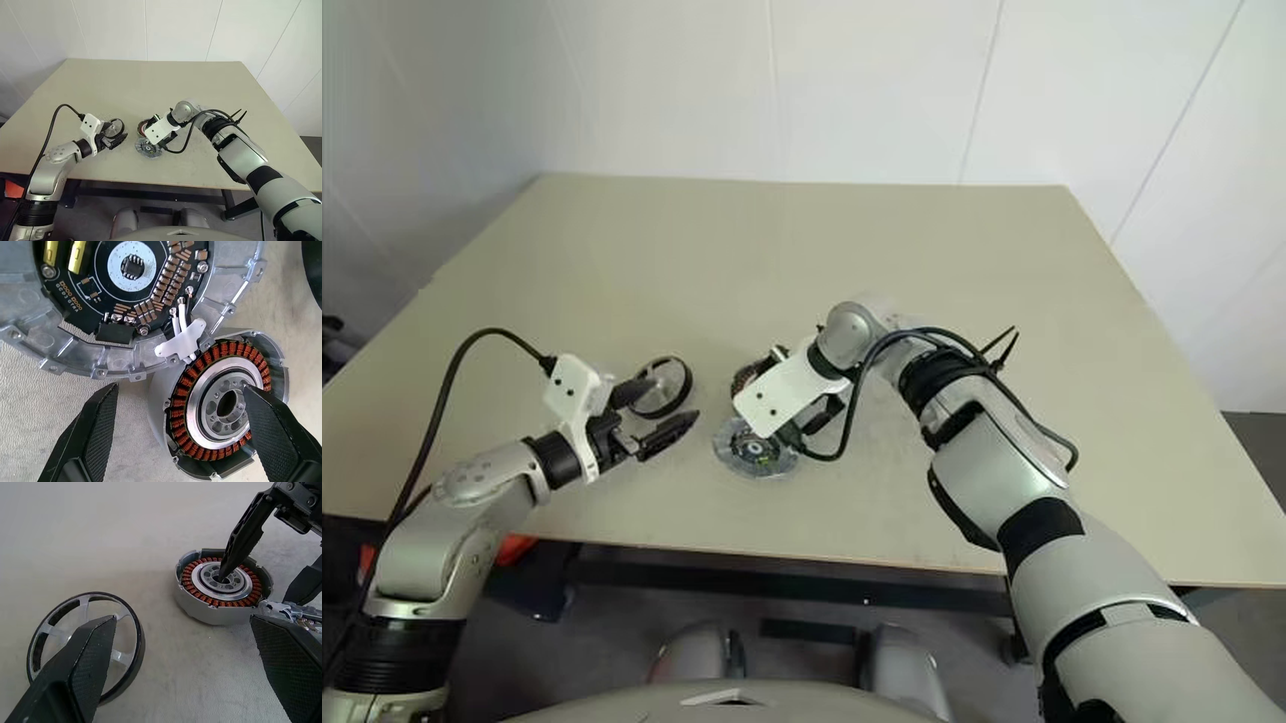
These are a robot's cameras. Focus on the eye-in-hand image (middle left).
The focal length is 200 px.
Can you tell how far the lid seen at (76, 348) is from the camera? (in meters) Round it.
0.08

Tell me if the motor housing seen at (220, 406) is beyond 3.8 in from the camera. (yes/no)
Yes

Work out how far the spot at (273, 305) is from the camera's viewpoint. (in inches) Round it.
6

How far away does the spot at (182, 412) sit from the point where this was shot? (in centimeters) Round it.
11

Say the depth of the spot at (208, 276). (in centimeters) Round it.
8

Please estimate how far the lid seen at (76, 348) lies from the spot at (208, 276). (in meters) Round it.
0.06

